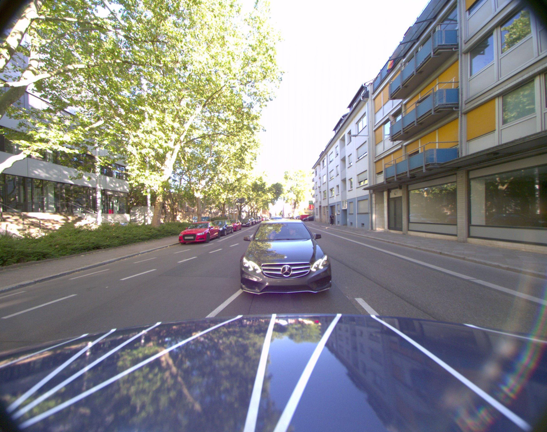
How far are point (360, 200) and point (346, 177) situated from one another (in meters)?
5.20

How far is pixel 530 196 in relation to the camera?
12721 millimetres

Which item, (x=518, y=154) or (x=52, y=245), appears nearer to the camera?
(x=518, y=154)

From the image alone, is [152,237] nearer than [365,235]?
Yes

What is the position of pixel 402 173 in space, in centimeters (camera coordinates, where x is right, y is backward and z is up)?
(733, -1100, 256)

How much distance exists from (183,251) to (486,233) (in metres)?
14.1

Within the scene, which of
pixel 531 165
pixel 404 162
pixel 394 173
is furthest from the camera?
pixel 394 173

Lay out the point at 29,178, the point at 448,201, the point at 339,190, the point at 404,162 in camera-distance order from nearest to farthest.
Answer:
the point at 404,162, the point at 448,201, the point at 29,178, the point at 339,190

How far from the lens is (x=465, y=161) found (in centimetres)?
777

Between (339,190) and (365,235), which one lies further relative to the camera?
(339,190)

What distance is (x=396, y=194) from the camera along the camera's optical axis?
14.2 metres

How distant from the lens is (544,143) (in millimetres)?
5644

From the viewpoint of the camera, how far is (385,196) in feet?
50.0

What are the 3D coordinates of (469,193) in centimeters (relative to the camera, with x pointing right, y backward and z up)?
(887, -875, 110)

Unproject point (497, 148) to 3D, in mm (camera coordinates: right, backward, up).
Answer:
(8788, -7558, 2750)

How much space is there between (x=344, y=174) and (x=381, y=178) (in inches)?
361

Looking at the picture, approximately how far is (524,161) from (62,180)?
1286 inches

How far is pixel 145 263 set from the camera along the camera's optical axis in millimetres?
7847

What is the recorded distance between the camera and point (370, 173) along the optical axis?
17.2 meters

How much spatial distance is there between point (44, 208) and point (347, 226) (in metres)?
31.2

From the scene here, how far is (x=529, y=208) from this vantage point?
41.8 ft

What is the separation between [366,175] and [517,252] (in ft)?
42.0

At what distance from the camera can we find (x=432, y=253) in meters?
7.93
